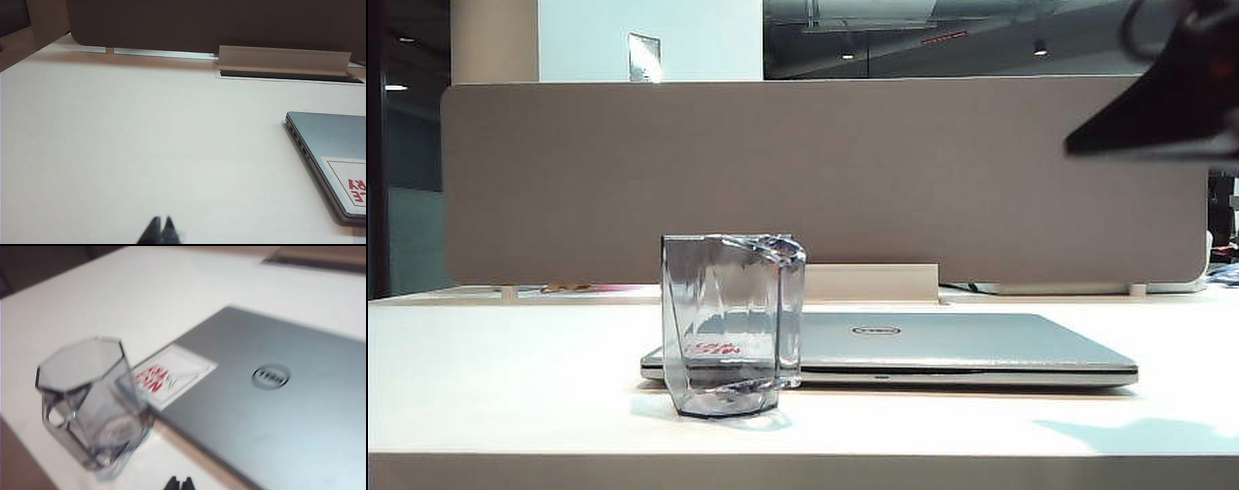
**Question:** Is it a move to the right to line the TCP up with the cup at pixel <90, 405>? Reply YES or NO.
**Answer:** NO

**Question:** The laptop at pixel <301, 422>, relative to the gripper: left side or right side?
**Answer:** right

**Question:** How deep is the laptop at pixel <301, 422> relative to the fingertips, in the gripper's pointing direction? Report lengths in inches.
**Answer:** roughly 5.8 in

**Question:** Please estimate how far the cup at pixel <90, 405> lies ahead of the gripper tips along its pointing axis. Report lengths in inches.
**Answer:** roughly 5.1 in

